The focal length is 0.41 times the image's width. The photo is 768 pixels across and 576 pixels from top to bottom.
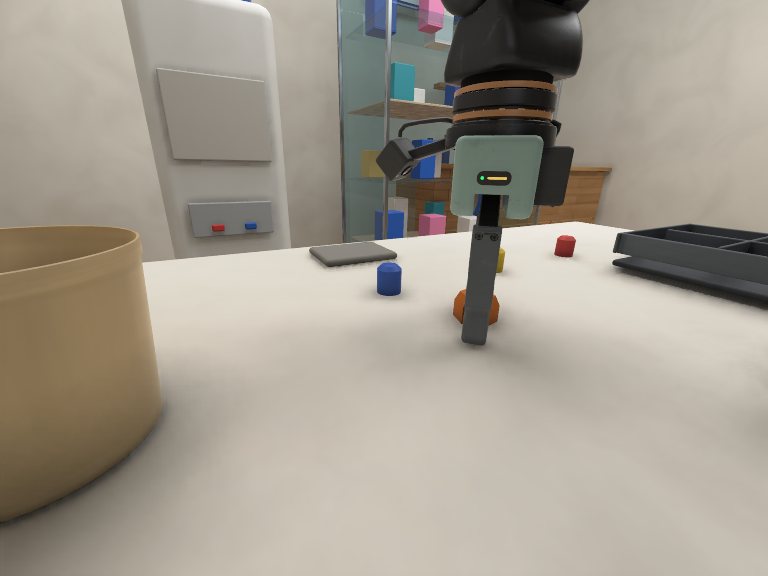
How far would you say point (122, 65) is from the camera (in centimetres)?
211.9

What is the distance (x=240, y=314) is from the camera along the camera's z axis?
0.274 metres

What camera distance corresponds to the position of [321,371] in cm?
20.0

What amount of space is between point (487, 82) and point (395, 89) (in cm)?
183.5

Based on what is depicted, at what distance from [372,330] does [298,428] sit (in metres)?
0.105

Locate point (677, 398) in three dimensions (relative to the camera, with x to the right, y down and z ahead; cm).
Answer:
(16.2, 6.1, 18.2)

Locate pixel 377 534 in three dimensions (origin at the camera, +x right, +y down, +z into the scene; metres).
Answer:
(-0.002, 0.084, 0.112)

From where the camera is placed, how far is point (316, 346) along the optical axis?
22.8cm

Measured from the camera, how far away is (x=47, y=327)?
0.104 metres

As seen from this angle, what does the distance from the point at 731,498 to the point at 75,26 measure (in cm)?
316.4

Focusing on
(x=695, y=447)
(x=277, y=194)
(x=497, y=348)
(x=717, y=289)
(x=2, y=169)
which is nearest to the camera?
(x=695, y=447)

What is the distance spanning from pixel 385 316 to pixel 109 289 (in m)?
0.186

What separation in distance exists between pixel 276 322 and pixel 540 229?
1.981 ft

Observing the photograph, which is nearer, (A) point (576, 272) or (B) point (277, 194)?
(A) point (576, 272)

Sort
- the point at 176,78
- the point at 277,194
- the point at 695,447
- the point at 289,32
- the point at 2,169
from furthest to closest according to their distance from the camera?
the point at 289,32
the point at 2,169
the point at 277,194
the point at 176,78
the point at 695,447

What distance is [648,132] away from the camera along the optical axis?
289.7 cm

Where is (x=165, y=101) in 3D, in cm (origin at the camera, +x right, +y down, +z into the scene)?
(-73.2, -62.5, 110.8)

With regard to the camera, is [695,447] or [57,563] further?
[695,447]

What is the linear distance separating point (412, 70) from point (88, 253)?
2001 mm

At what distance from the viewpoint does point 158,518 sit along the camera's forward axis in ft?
0.381

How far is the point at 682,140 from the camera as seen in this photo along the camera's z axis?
2.704 m

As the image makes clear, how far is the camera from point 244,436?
152mm

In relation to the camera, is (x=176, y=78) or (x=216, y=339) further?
(x=176, y=78)
